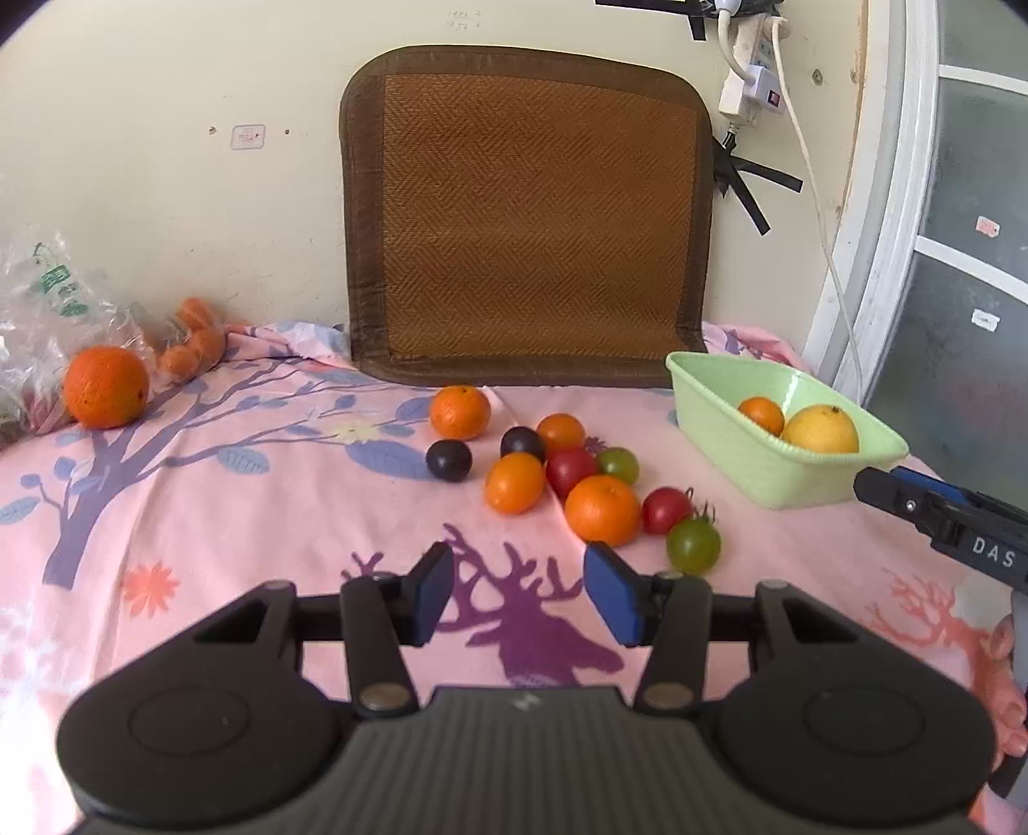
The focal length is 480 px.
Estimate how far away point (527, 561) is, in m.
0.222
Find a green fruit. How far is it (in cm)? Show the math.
Position in the image: (615, 462)
Edge pixels: (597, 455), (639, 471)
Span in pixels = √((639 − 597)² + (471 − 455)²) = 45 px
Actual span ≈ 2.7 cm
Depth = focal length × actual span ÷ span in pixels = 480 × 2.7 ÷ 45 = 28.8 cm
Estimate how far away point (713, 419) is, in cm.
31.6
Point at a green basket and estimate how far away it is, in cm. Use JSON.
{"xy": [772, 471], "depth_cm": 26.7}
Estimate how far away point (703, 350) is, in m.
0.521
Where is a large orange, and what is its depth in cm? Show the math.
Position in the image: (601, 509)
Edge pixels: (566, 502), (640, 516)
Span in pixels = √((640 − 566)² + (516 − 502)²) = 75 px
Actual span ≈ 3.7 cm
Depth = focal length × actual span ÷ span in pixels = 480 × 3.7 ÷ 75 = 23.7 cm
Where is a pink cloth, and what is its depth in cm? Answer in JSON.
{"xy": [283, 465], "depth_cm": 25.6}
